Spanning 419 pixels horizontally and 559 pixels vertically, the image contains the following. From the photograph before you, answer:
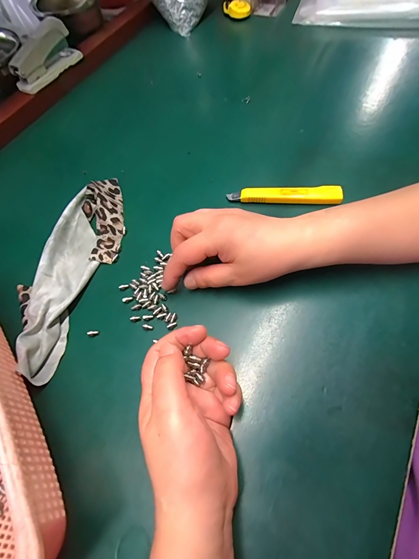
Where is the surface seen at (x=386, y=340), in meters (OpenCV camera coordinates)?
(0.154, 0.054, 0.230)

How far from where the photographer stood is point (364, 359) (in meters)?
0.22

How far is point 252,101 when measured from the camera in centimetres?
67.6

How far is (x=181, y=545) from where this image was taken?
0.441ft

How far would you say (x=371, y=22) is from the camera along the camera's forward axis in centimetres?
49.7

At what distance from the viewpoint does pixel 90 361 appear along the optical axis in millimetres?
258

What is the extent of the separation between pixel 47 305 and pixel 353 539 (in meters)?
0.31

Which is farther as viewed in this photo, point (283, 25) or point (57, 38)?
point (283, 25)

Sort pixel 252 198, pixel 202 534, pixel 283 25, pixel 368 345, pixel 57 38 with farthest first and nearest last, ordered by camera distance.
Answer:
pixel 283 25 → pixel 57 38 → pixel 252 198 → pixel 368 345 → pixel 202 534

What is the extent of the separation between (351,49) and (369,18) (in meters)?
0.05

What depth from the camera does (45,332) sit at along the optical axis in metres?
0.26

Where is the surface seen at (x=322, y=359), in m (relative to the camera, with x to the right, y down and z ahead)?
(0.098, 0.070, 0.229)

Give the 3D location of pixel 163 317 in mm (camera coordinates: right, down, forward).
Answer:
(-44, 38, 268)

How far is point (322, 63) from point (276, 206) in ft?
1.43

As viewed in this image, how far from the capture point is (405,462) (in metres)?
0.19

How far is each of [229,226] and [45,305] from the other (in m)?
0.19

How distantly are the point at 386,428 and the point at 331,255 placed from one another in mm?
141

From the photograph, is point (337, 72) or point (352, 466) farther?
point (337, 72)

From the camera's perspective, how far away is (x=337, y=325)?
0.798 ft

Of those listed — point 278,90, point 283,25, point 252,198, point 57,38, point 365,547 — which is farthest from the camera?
point 278,90

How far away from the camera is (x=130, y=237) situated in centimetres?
32.5

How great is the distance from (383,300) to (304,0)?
2.340 ft
